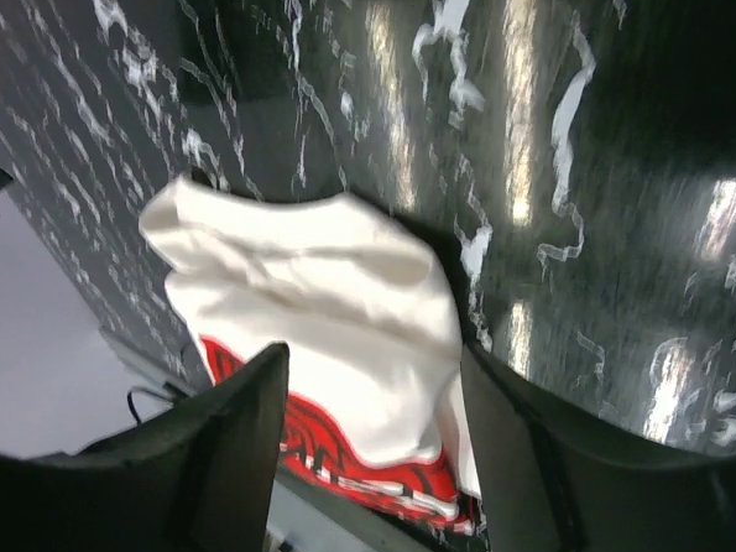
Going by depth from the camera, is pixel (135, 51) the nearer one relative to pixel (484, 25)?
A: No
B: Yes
A
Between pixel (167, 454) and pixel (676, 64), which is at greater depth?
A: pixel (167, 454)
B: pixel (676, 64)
B
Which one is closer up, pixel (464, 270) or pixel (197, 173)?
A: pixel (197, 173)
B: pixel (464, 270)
B
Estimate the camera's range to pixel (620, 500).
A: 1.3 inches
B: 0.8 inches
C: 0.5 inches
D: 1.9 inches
D
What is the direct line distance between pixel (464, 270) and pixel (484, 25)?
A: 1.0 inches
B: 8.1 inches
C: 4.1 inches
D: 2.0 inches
C
